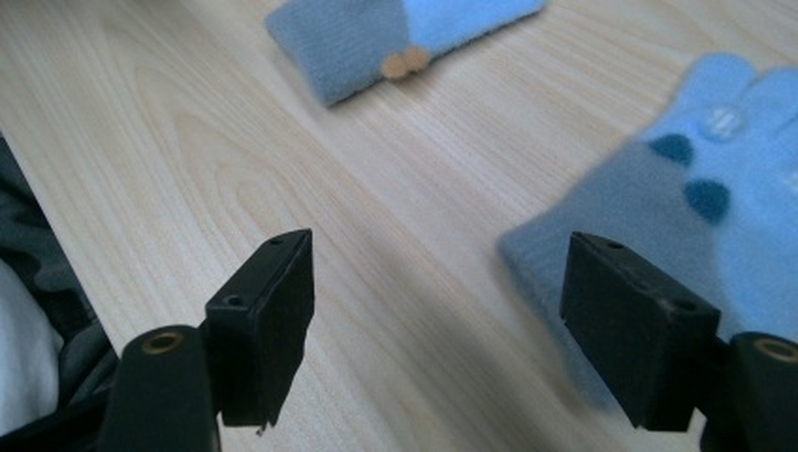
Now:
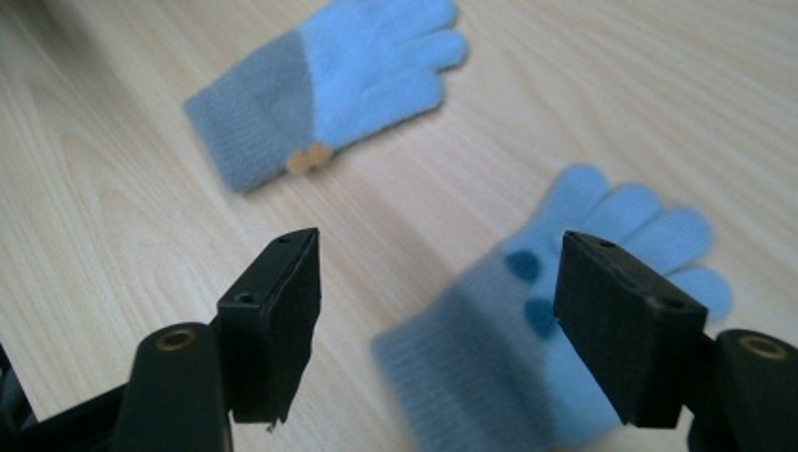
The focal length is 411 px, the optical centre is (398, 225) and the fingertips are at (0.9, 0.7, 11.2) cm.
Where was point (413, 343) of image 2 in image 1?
[554, 233]
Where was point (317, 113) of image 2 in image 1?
[410, 19]
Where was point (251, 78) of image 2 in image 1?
out of view
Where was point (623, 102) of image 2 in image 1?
out of view
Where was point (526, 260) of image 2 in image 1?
[675, 142]
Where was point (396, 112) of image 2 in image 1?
[496, 15]
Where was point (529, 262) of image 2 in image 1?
[681, 144]
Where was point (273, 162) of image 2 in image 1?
[368, 67]
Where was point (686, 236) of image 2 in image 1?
out of view
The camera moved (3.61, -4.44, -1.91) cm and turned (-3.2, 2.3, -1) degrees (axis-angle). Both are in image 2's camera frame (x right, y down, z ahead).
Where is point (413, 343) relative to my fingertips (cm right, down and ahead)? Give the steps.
Match in image 1: (554, 233)
Lens distortion: small
Without the rotation = (554, 233) rotated by (3.2, -2.3, 1) degrees = (535, 213)
Shift in y = 213 - 343 = -130 px
Pixels from centre = 213 - 225 = -12 px
Depth = (focal length * move down - pixels from centre * move ahead) / shift = (411 * (-4.44) - (-12) * (-1.91)) / (-130) = (-1824.84 - 22.92) / (-130) = -1847.76 / (-130) = 14.2 cm
Right of the camera = (x - centre x) * depth / focal length = (413 - 398) * 14.2 / 411 = 0.5 cm
Down from the camera = (y - centre y) * depth / focal length = (343 - 225) * 14.2 / 411 = 4.1 cm
Offset = (right, down, depth) - fingertips = (0.5, 4.1, 14.2) - (0.9, 0.7, 11.2) = (-0.4, 3.4, 3.0) cm
Would closing now pinch that exact spot? no
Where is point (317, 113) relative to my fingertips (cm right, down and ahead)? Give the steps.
Match in image 1: (410, 19)
Lens distortion: small
Without the rotation = (410, 19) rotated by (3.2, -2.3, 1) degrees = (398, -10)
Shift in y = -10 - 113 = -123 px
Pixels from centre = -10 - 225 = -235 px
Depth = (focal length * move down - pixels from centre * move ahead) / shift = (411 * (-4.44) - (-235) * (-1.91)) / (-123) = (-1824.84 - 448.85) / (-123) = -2273.69 / (-123) = 18.5 cm
Right of the camera = (x - centre x) * depth / focal length = (317 - 398) * 18.5 / 411 = -3.6 cm
Down from the camera = (y - centre y) * depth / focal length = (113 - 225) * 18.5 / 411 = -5.0 cm
Offset = (right, down, depth) - fingertips = (-3.6, -5.0, 18.5) - (0.9, 0.7, 11.2) = (-4.5, -5.7, 7.3) cm
Would closing now pinch that exact spot? no
